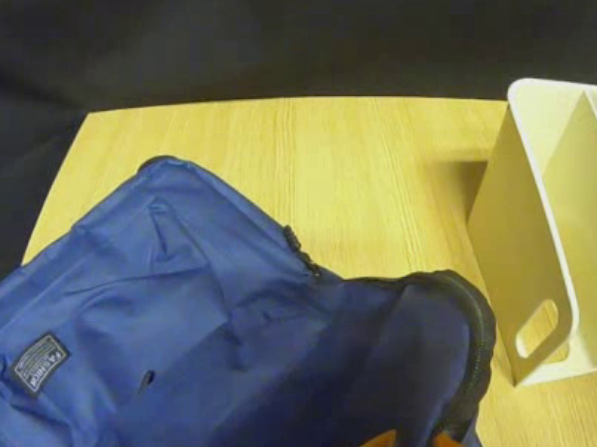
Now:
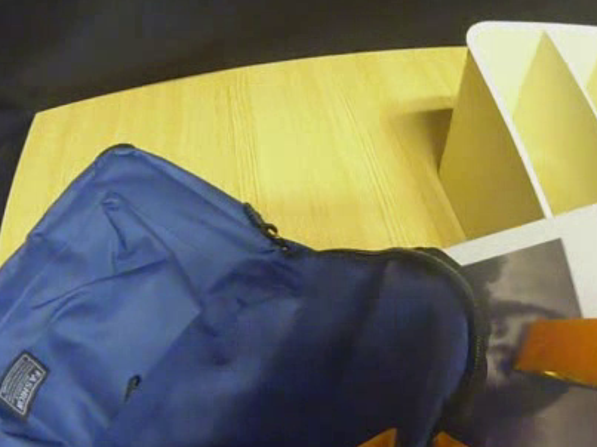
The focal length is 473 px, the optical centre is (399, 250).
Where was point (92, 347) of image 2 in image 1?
[117, 338]
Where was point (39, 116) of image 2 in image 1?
[90, 117]
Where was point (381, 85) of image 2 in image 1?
[422, 132]
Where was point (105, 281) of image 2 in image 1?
[140, 280]
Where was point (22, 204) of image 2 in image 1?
[64, 200]
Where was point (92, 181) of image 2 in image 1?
[142, 185]
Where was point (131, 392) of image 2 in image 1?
[145, 386]
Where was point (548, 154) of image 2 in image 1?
[573, 213]
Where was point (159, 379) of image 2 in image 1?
[174, 378]
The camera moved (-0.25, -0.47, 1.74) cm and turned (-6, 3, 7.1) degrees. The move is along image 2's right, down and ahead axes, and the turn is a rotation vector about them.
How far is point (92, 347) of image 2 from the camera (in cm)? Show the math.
Match in image 1: (117, 338)
Lens distortion: too large to triangulate
Depth ≈ 26.4 cm
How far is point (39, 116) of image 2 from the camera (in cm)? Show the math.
Match in image 1: (90, 117)
Lens distortion: too large to triangulate
Depth ≈ 47.5 cm
